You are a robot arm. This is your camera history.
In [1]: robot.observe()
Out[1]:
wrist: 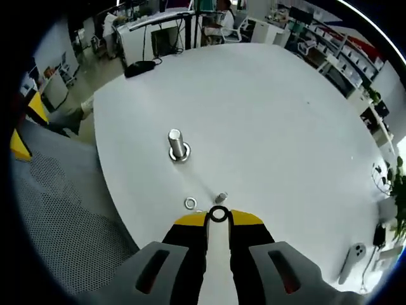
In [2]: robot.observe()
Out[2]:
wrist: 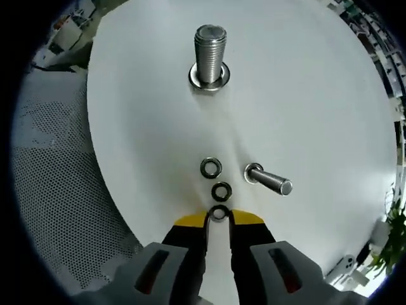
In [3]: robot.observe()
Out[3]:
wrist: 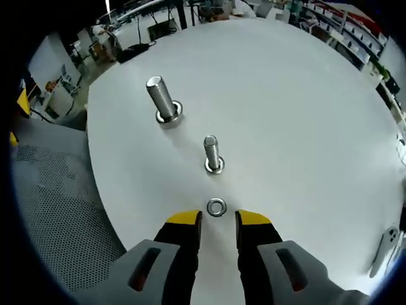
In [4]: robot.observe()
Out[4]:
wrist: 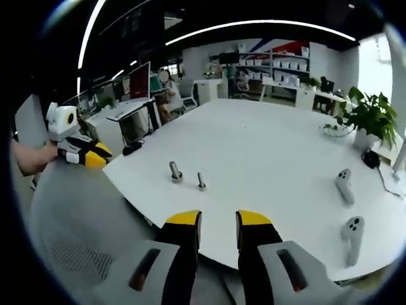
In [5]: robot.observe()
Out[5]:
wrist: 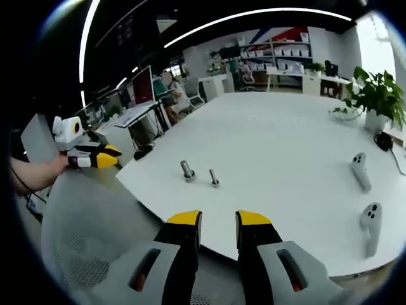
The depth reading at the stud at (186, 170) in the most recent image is 382mm.
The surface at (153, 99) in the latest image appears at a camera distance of 718mm.
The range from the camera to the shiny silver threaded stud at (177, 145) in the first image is 182mm.
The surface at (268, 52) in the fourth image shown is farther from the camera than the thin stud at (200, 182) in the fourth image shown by 3578mm.
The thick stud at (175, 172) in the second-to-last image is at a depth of 380mm.
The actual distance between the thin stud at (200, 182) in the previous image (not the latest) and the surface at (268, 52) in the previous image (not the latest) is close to 5890mm.
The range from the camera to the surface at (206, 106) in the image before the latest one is 1069mm.
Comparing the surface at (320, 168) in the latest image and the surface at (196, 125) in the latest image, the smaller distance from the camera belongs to the surface at (320, 168) in the latest image.
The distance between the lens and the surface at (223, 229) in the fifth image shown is 257mm.
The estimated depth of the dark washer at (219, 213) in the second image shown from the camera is 124mm.
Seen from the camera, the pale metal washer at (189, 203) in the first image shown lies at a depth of 197mm.
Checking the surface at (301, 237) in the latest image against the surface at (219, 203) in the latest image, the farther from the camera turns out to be the surface at (219, 203) in the latest image.
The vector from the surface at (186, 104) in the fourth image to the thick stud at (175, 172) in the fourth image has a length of 2568mm.
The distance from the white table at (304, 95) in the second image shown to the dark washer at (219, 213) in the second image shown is 172mm.
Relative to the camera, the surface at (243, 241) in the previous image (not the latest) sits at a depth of 68mm.
